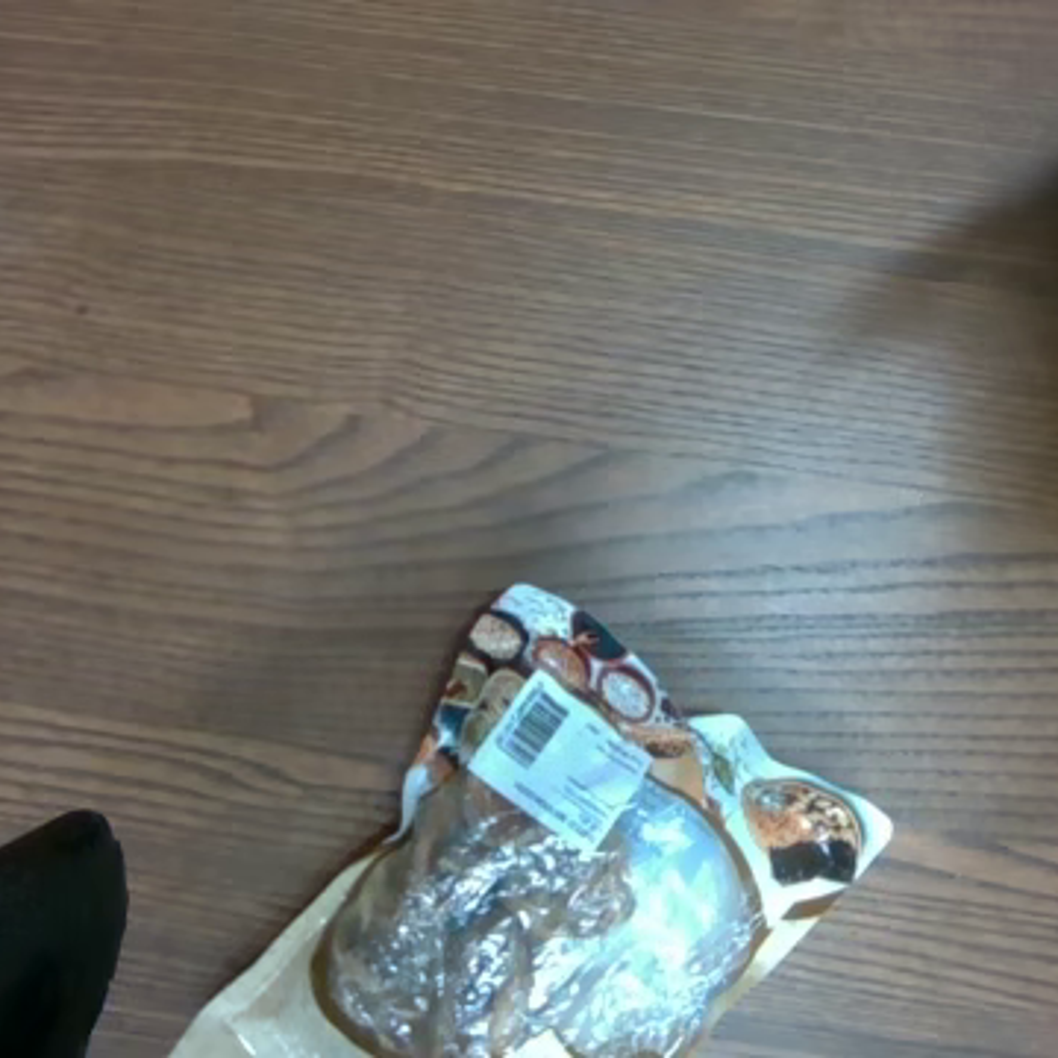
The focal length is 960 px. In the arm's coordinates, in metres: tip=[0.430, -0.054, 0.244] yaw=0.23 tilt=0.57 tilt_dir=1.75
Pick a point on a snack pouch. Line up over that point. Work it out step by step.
Snack pouch: pixel (612, 865)
Spot straight below the gripper: (589, 708)
Error right in the image ≈ 0.007 m
Error up in the image ≈ -0.048 m
Image right, in the arm's axes = (cos(yaw), sin(yaw)) = (cos(0.23), sin(0.23)) = (0.974, 0.228)
Image up, in the arm's axes = (-sin(yaw), cos(yaw)) = (-0.228, 0.974)
Move = error right × image right + error up × image up = 0.007 × (0.974, 0.228) + (-0.048) × (-0.228, 0.974) = (0.018, -0.045) m
Goal = tip + move = (0.430, -0.054) + (0.018, -0.045) = (0.448, -0.099) m
Length of the move = √(0.018² + (-0.045)²) = 0.048 m
Lined up before the move (within 0.02 m)? 0.048 ≥ 0.02, so no
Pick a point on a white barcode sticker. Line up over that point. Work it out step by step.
White barcode sticker: pixel (553, 762)
Spot straight below the gripper: (589, 708)
Error right in the image ≈ -0.011 m
Error up in the image ≈ -0.017 m
Image right, in the arm's axes = (cos(yaw), sin(yaw)) = (cos(0.23), sin(0.23)) = (0.974, 0.228)
Image up, in the arm's axes = (-sin(yaw), cos(yaw)) = (-0.228, 0.974)
Move = error right × image right + error up × image up = -0.011 × (0.974, 0.228) + (-0.017) × (-0.228, 0.974) = (-0.007, -0.019) m
Goal = tip + move = (0.430, -0.054) + (-0.007, -0.019) = (0.423, -0.073) m
Length of the move = √((-0.007)² + (-0.019)²) = 0.02025 m
Lined up before the move (within 0.02 m)? 0.02025 ≥ 0.02, so no
